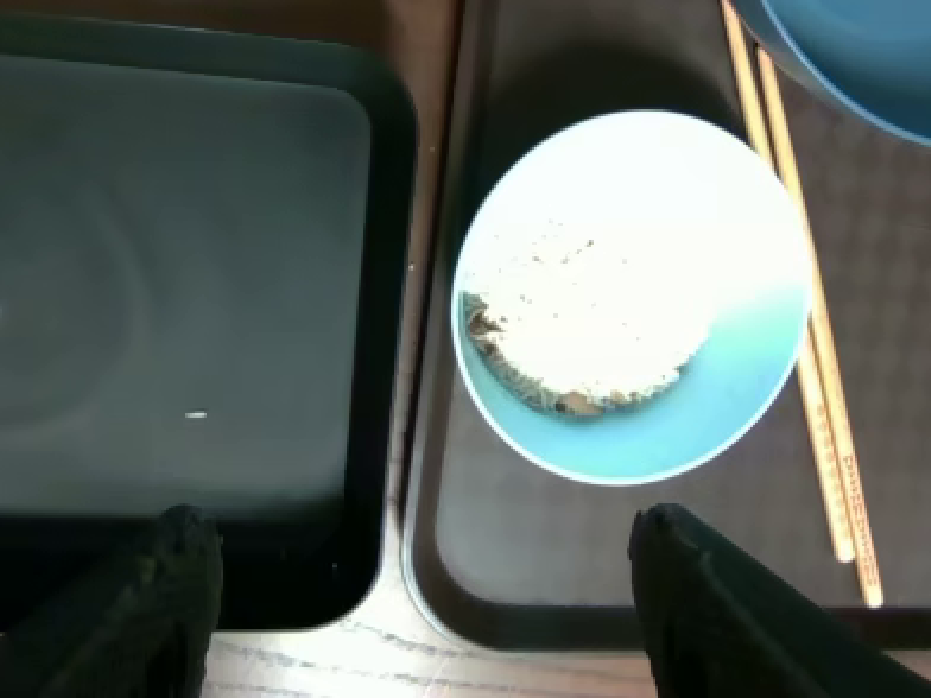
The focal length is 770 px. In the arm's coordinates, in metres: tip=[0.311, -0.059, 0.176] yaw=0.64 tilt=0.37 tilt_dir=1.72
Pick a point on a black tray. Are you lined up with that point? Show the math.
Black tray: at (10, 293)
Spot straight below the gripper: (325, 298)
Offset right in the image ≈ -0.104 m
Offset up in the image ≈ 0.004 m
Image right, in the arm's axes = (cos(yaw), sin(yaw)) = (cos(0.64), sin(0.64)) = (0.802, 0.597)
Image up, in the arm's axes = (-sin(yaw), cos(yaw)) = (-0.597, 0.802)
Move = offset right × image right + offset up × image up = -0.104 × (0.802, 0.597) + 0.004 × (-0.597, 0.802) = (-0.086, -0.059) m
New position = tip + move = (0.311, -0.059) + (-0.086, -0.059) = (0.225, -0.118) m
Length of the move = √((-0.086)² + (-0.059)²) = 0.104 m
Lined up (within 0.02 m)? 0.104 ≥ 0.02, so no
